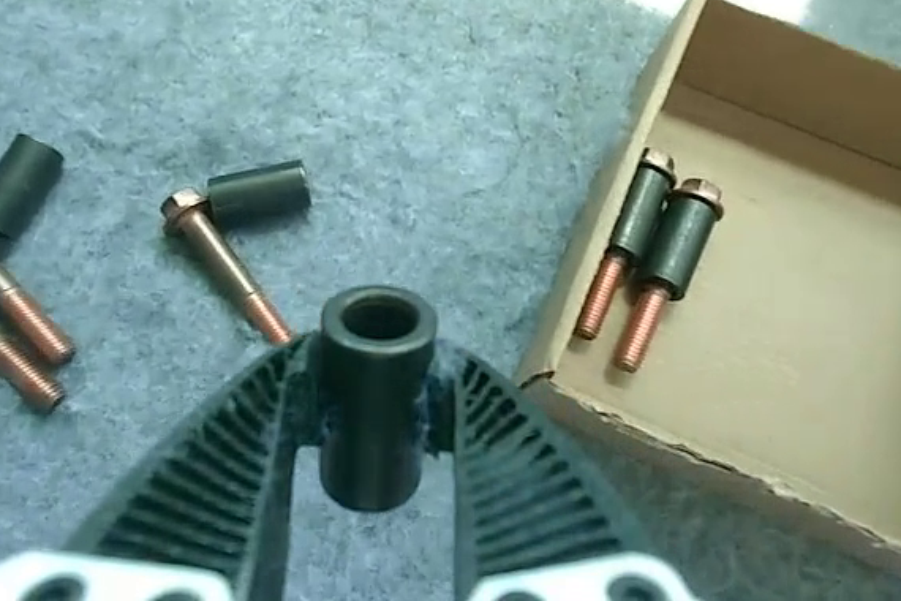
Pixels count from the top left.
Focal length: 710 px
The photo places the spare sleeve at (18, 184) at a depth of 24.6 cm.
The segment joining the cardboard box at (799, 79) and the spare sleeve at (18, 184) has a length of 28.3 cm.
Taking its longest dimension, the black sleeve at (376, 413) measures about 3.8 cm.
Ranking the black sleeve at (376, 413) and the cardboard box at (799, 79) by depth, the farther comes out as the cardboard box.
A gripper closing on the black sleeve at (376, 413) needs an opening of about 1.7 cm.
